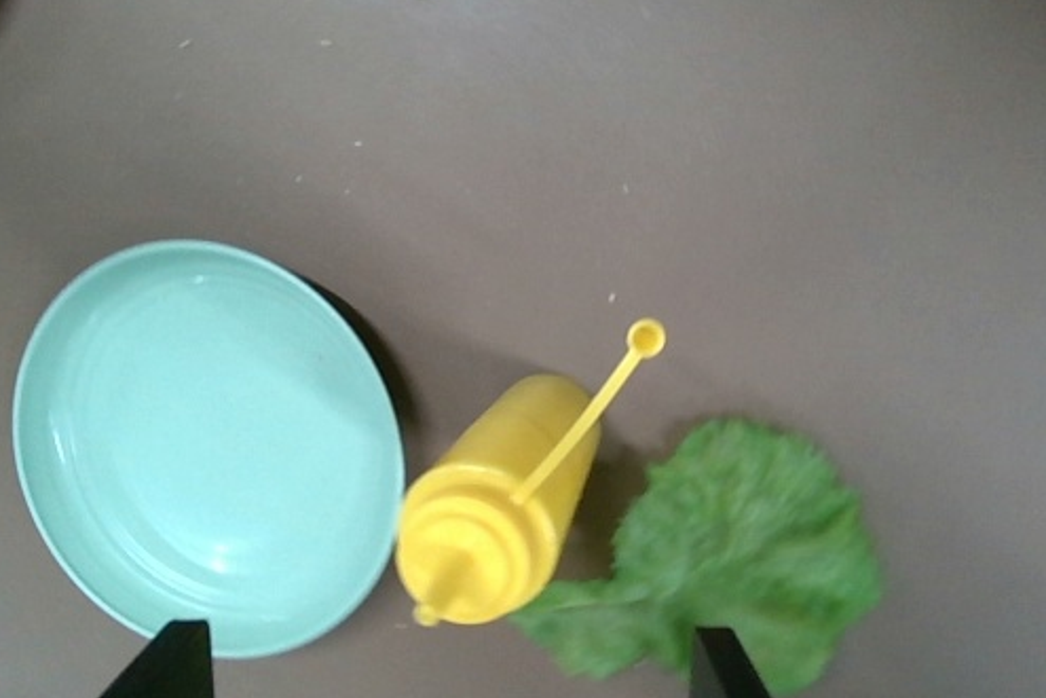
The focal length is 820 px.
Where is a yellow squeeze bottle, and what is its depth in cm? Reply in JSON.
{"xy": [487, 517], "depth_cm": 21.9}
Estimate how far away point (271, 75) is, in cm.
36.8
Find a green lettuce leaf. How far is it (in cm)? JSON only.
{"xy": [744, 538], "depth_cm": 34.3}
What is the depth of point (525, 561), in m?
0.221
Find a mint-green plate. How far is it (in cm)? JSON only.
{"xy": [208, 457], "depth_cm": 39.2}
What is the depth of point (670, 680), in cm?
37.2
